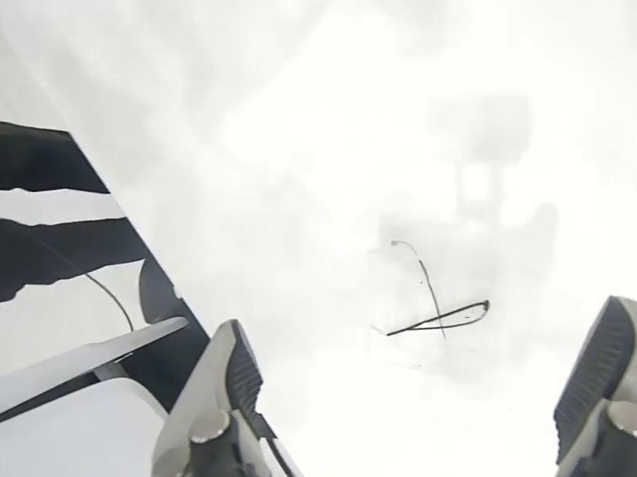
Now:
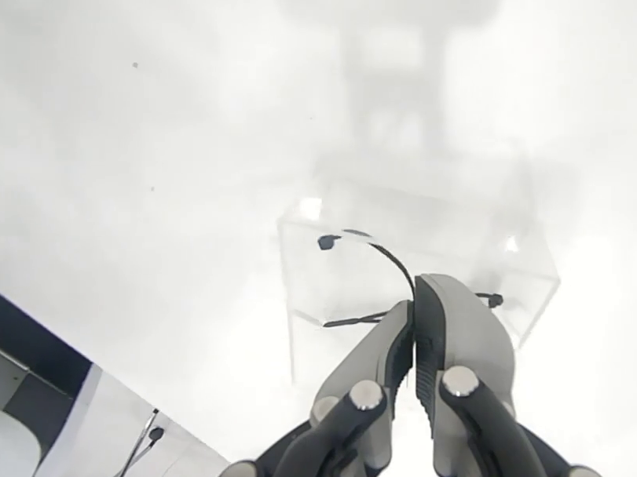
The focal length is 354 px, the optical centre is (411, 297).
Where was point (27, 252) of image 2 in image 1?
[235, 297]
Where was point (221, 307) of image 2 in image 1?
[328, 326]
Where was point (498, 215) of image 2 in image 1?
[480, 247]
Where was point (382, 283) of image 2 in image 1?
[420, 298]
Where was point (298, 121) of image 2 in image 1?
[377, 211]
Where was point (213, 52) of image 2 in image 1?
[344, 188]
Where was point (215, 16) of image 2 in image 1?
[346, 174]
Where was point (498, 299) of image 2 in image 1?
[490, 300]
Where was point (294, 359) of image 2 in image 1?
[368, 365]
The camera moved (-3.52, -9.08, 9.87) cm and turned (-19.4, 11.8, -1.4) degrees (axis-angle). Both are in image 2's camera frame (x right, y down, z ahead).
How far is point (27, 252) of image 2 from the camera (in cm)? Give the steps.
Same point in image 1: (235, 297)
Lens distortion: small
With the camera's turn undone = (235, 297) rotated by (19.4, -11.8, 1.4) degrees = (116, 156)
Disparity in y = 156 - 252 = -96 px
Pixels from centre = 156 - 297 = -141 px
Depth = (focal length · move down - pixels from centre · move ahead) / disparity = (354 · (-9.08) - (-141) · 9.87) / (-96) = (-3214.32 - (-1391.67)) / (-96) = -1822.65 / (-96) = 19.0 cm
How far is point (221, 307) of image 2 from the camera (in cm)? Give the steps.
Same point in image 1: (328, 326)
Lens distortion: small
With the camera's turn undone = (328, 326) rotated by (19.4, -11.8, 1.4) degrees = (242, 198)
Disparity in y = 198 - 307 = -109 px
Pixels from centre = 198 - 297 = -99 px
Depth = (focal length · move down - pixels from centre · move ahead) / disparity = (354 · (-9.08) - (-99) · 9.87) / (-109) = (-3214.32 - (-977.13)) / (-109) = -2237.19 / (-109) = 20.5 cm
